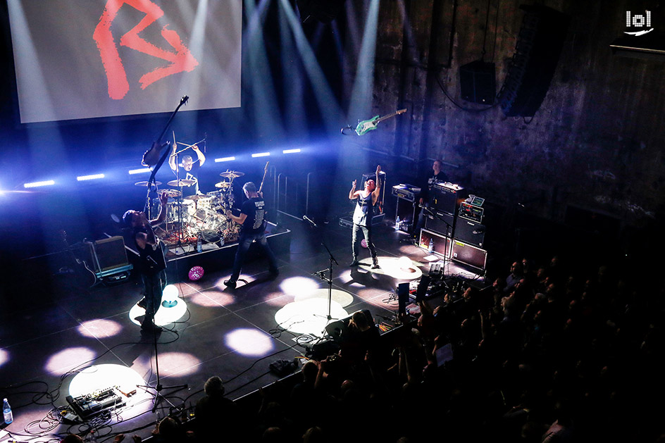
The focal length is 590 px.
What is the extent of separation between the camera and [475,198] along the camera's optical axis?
9.78 m

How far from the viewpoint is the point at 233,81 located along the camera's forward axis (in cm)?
1093

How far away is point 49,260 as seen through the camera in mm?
8812

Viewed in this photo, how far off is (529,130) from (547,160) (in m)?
0.59

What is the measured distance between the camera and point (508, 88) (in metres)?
9.35

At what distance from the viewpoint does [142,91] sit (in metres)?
9.70

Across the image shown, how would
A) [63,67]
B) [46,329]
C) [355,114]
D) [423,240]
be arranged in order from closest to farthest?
[46,329] < [63,67] < [423,240] < [355,114]

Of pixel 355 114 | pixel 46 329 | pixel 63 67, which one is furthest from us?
pixel 355 114

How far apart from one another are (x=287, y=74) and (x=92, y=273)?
5.75m

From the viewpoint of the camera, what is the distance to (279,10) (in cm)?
1143

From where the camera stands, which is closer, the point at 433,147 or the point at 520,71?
the point at 520,71

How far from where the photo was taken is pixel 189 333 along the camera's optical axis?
720 cm

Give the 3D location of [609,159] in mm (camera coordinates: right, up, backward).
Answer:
(4231, 946, -9031)

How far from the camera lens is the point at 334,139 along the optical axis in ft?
43.1

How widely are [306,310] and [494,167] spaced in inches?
185

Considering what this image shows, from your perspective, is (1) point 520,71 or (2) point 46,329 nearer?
(2) point 46,329

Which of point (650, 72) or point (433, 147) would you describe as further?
point (433, 147)

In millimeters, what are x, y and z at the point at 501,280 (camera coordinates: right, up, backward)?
(2027, -711, -7109)

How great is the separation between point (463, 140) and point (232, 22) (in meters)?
4.71

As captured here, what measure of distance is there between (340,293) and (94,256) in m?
3.57

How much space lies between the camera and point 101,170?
31.7ft

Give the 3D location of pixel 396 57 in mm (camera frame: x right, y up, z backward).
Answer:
(1256, 3234, -11656)

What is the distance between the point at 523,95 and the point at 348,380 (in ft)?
21.0
